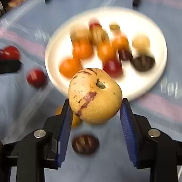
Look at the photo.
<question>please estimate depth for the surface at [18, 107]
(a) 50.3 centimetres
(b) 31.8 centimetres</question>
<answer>b</answer>
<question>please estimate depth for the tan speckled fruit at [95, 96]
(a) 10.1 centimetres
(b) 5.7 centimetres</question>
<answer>a</answer>
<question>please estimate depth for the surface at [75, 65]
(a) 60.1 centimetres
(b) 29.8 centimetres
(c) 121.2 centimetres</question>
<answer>b</answer>
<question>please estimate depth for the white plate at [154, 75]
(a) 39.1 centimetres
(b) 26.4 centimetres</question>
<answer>b</answer>
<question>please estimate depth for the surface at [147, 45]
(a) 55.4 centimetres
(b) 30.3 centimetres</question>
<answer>b</answer>
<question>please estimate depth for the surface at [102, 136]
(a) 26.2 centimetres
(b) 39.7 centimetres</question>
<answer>a</answer>
